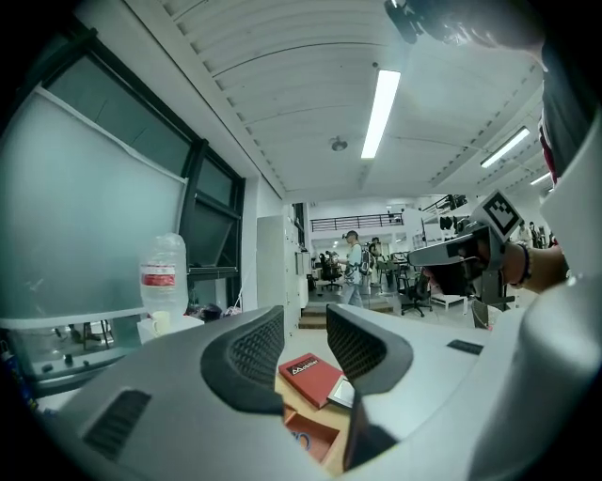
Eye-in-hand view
Prompt: Estimate the camera's range to pixel 316,214. Reply in plain English.
Response: Looks like 4.9 metres.

Prompt: Looking at this photo, what's the depth of pixel 352,138? Reply in plain English.
Response: Its depth is about 1.7 metres.

Prompt: What depth does the camera see pixel 379,281 at? Reply in plain English.
Response: It's roughly 3.8 metres from the lens.

Prompt: checking depth order, pixel 283,207 or pixel 253,299 nearer the camera? Reply in plain English.
Response: Pixel 253,299 is the nearer one.

Prompt: Can you tell how far pixel 319,329 is from the camera? Reply in plain English.
Response: Close to 2.1 metres.

Prompt: what is distance between pixel 313,160 and pixel 379,281
Reply in plain English.
Response: They're about 3.7 metres apart.

Prompt: Estimate the distance that separates pixel 283,207 and pixel 352,138. Reply in plain English.
Response: ~2.2 metres

Prompt: From this vantage point, how far off is pixel 313,160? Reply in plain English.
Response: Looks like 2.2 metres.

